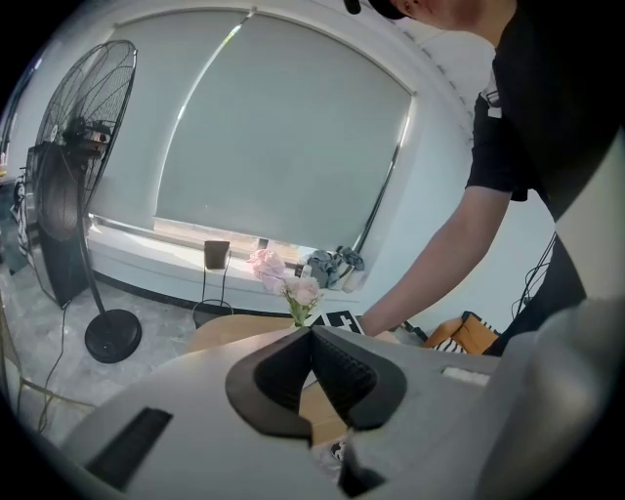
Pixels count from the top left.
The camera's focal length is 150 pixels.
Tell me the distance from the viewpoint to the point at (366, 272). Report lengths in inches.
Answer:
About 52.5 inches
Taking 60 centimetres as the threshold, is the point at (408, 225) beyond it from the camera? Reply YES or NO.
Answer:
YES
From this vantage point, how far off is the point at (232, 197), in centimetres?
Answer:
About 94.4 centimetres
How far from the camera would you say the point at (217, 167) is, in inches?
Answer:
About 32.7 inches
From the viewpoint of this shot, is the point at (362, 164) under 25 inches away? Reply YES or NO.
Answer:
NO
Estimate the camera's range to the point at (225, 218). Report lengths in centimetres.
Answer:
About 97.5 centimetres
